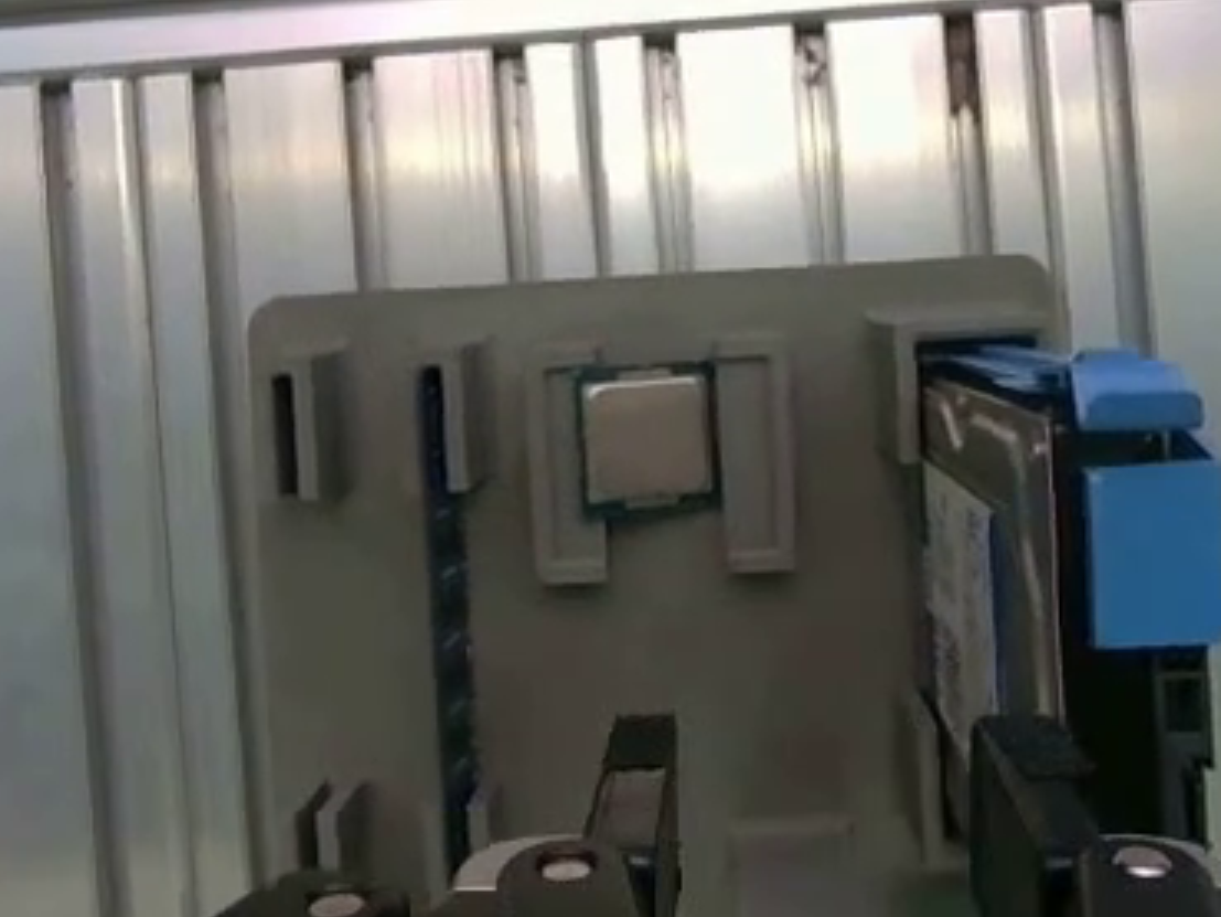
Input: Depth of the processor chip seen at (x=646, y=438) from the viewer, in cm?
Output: 32.8
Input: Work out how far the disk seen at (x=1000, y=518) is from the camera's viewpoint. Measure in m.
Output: 0.223
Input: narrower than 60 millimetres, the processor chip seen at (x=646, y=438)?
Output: Yes.
